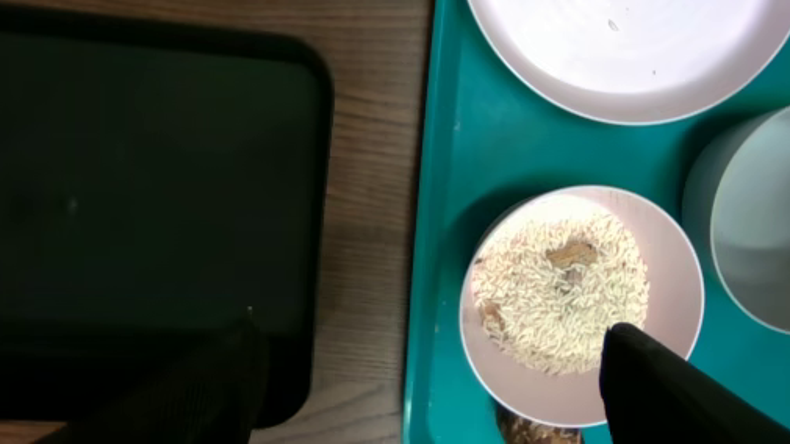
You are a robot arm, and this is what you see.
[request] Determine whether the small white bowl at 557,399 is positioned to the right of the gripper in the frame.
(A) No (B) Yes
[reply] (B) Yes
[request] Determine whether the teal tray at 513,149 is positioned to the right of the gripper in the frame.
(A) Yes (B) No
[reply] (A) Yes
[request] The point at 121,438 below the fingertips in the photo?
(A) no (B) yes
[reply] (B) yes
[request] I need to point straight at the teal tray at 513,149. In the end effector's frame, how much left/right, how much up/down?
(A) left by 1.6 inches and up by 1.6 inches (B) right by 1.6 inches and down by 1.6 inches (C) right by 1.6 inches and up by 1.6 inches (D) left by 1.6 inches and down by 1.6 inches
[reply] (B) right by 1.6 inches and down by 1.6 inches
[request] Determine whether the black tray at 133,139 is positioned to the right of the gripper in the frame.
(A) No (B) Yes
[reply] (A) No
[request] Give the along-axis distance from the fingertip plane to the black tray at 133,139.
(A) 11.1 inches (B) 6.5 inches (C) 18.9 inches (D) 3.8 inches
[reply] (B) 6.5 inches
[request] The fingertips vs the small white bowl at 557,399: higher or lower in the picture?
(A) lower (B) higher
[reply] (B) higher
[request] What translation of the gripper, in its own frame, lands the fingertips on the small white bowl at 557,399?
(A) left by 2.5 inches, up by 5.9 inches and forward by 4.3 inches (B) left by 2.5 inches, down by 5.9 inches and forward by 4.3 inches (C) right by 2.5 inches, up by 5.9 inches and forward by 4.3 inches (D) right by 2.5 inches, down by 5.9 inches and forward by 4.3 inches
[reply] (D) right by 2.5 inches, down by 5.9 inches and forward by 4.3 inches
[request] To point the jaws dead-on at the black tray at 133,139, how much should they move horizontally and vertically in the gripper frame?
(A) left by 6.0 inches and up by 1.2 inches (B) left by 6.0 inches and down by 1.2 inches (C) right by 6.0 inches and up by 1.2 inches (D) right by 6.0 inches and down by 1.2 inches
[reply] (B) left by 6.0 inches and down by 1.2 inches
